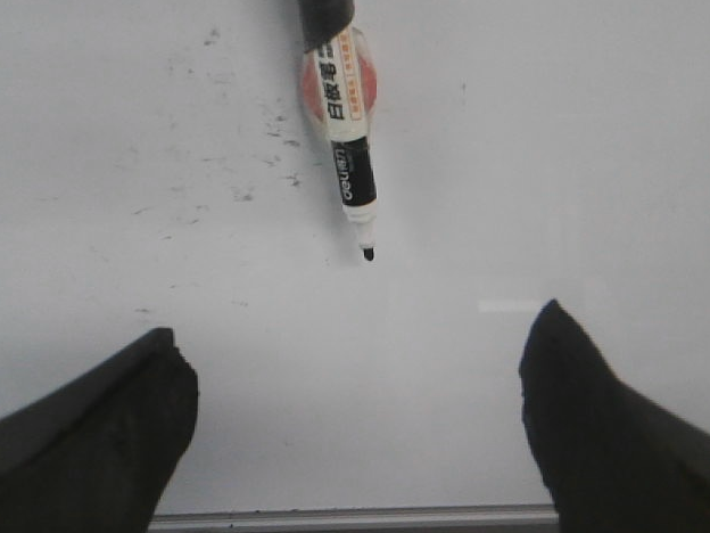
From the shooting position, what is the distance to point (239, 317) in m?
0.282

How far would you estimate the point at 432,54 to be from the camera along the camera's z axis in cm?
22.1

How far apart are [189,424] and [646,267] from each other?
24.4 centimetres

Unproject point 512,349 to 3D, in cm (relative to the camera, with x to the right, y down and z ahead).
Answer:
(8.4, 4.4, 30.0)

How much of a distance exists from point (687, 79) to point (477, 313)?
0.139m

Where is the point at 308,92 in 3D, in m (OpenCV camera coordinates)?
(-0.018, -0.067, 0.213)

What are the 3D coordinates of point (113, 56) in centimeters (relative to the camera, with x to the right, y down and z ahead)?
(-9.4, -8.1, 21.6)

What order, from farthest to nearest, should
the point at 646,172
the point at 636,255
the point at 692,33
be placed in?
the point at 636,255
the point at 646,172
the point at 692,33

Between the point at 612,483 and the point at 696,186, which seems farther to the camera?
the point at 696,186

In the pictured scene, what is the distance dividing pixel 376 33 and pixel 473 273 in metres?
0.122

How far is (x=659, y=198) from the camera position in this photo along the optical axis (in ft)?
0.845

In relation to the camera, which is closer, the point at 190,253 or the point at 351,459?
the point at 190,253

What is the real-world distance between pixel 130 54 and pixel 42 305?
0.133 m

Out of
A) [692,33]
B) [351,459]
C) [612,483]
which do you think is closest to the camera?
[612,483]

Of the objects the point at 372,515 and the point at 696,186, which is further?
the point at 372,515

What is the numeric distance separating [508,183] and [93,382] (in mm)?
204

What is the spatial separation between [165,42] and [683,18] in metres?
0.203

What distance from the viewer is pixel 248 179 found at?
0.244 metres

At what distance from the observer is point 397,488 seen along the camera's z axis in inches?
13.88

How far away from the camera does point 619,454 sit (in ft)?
0.265

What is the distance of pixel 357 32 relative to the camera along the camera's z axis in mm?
207

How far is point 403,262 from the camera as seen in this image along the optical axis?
27.0 cm

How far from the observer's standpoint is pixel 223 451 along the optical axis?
0.331 meters
